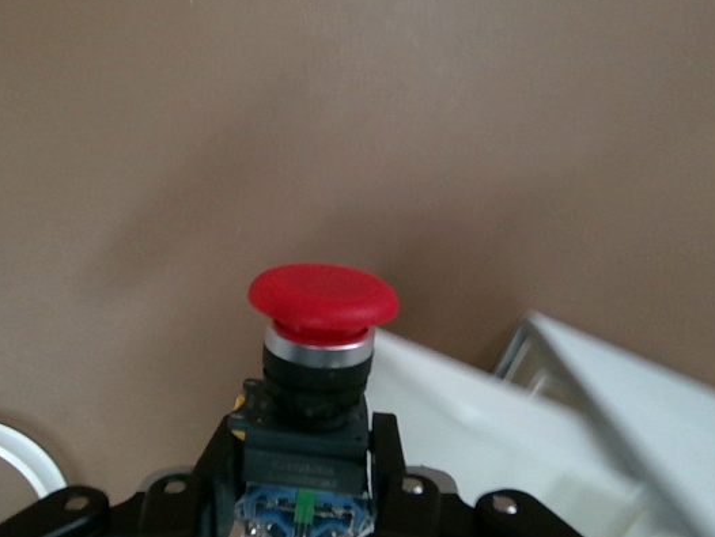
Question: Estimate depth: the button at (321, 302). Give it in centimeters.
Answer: 14 cm

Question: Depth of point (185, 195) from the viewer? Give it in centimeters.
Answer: 40 cm

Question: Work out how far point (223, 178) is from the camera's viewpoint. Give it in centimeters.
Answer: 39 cm

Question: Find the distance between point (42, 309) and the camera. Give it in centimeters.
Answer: 43 cm

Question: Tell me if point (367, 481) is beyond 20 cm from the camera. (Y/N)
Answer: N

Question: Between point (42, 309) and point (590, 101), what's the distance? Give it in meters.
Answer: 0.45 m

